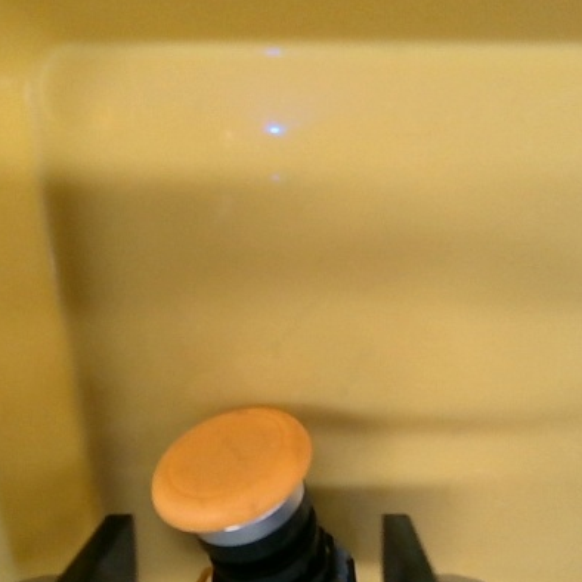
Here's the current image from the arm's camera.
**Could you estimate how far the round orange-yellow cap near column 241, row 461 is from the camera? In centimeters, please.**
13.0 cm.

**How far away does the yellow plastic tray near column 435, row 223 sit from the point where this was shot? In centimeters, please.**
Somewhere near 13.2 cm.

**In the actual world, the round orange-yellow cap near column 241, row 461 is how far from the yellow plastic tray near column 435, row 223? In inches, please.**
Around 2.8 in, point to point.

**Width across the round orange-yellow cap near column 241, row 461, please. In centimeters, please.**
That'd be about 3.8 cm.

